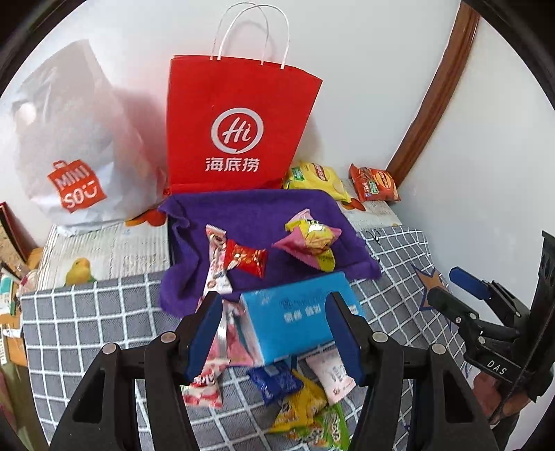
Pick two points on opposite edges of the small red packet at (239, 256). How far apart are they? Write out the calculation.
Real size ≈ 6.3 cm
Opposite edges: (225, 253), (265, 263)
Size in the image = sqrt((265 - 225)^2 + (263 - 253)^2) = 41 px
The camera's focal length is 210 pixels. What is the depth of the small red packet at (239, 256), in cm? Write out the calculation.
Depth = focal length * real size / size in the image = 210 * 6.3 / 41 = 32.3 cm
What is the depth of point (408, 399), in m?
0.231
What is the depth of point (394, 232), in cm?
49.2
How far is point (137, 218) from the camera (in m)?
0.337
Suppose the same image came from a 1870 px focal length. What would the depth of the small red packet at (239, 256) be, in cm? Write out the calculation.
Depth = focal length * real size / size in the image = 1870 * 6.3 / 41 = 287.3 cm
